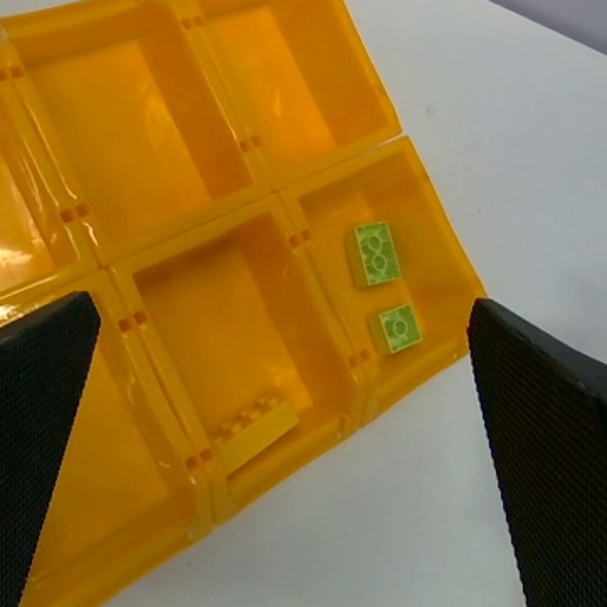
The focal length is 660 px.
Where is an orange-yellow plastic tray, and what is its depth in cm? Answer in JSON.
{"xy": [167, 148], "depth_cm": 48.6}
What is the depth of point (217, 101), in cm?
42.9
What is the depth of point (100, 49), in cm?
47.8
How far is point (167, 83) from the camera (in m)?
0.476
